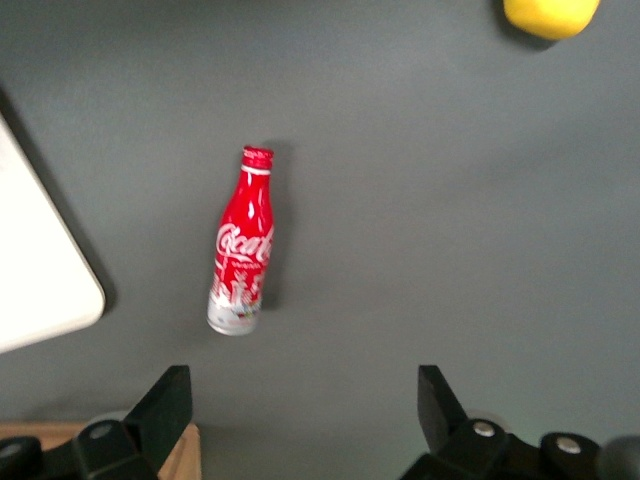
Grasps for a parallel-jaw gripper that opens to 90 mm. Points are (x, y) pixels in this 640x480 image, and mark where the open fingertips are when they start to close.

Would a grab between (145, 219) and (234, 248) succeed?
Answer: No

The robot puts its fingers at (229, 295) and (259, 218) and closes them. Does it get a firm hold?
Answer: No

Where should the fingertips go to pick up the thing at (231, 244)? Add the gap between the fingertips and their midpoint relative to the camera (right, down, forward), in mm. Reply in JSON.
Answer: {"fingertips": [[209, 234], [281, 247]], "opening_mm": 71, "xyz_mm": [-77, 0, 378]}

